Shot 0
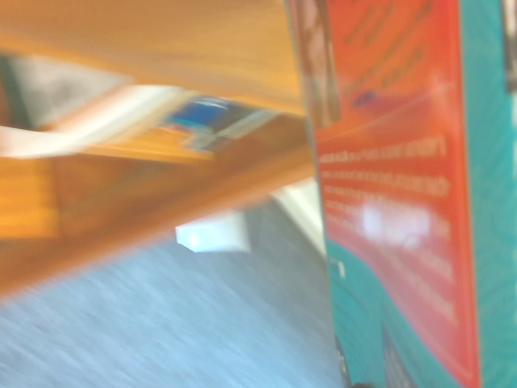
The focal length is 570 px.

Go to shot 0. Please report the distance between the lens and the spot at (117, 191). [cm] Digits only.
76.5
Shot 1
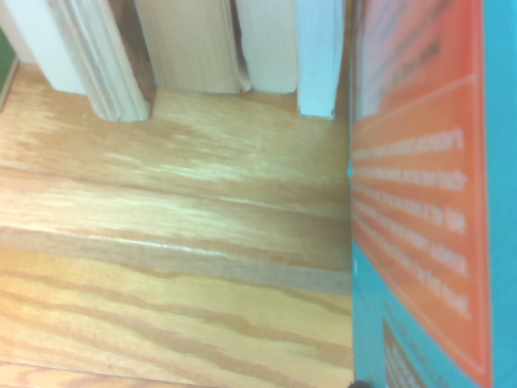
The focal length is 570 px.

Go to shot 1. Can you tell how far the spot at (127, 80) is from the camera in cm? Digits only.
17.4
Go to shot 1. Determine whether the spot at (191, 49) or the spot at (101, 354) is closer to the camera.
spot at (191, 49)
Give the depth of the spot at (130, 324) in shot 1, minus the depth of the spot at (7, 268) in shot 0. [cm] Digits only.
-44.4
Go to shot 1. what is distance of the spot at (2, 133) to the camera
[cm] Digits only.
18.2
